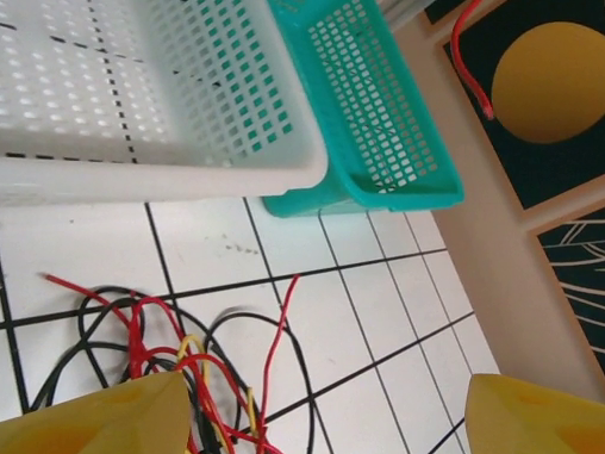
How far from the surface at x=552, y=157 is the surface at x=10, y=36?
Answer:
674 mm
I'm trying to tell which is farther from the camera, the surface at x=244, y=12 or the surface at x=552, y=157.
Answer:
the surface at x=552, y=157
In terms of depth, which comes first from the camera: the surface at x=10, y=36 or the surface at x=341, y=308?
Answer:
the surface at x=10, y=36
